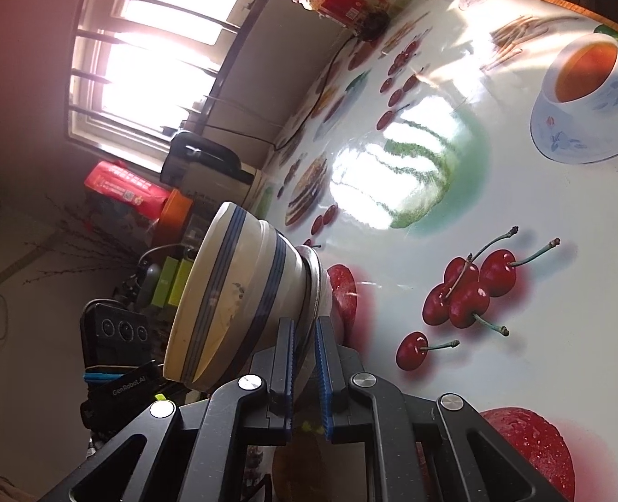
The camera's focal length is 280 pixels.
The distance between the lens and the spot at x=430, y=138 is 6.2 inches.
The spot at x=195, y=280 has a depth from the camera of 4.3 inches.
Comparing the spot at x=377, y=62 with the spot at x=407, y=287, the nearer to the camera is the spot at x=407, y=287.
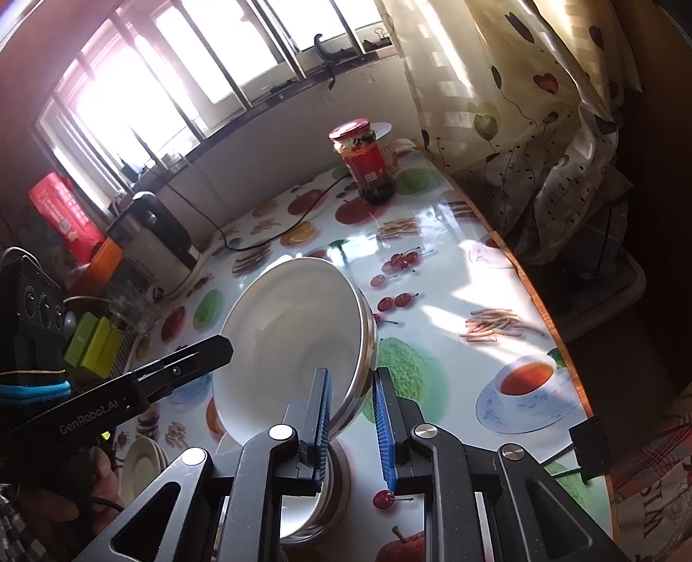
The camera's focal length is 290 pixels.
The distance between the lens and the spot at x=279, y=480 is 2.4 inches.
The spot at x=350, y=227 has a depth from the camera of 17.8 inches.
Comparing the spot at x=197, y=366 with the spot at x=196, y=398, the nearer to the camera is the spot at x=197, y=366.
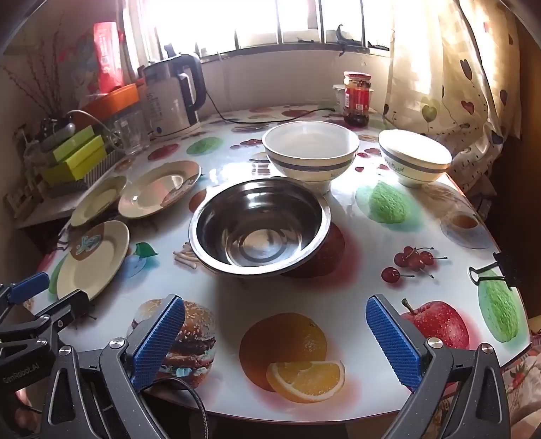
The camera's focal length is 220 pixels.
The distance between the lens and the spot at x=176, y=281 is 7.7 inches.
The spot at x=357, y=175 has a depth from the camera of 11.7 inches.
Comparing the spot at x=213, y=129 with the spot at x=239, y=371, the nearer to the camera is the spot at x=239, y=371.
